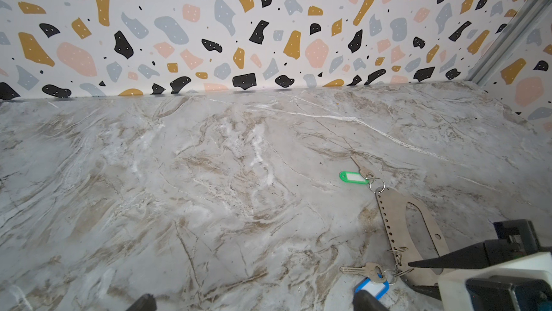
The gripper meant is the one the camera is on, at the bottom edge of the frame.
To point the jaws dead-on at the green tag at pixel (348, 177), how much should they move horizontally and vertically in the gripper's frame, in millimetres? 164 millimetres right; 60 millimetres down
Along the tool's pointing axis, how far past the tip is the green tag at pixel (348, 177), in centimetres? 25.9 centimetres
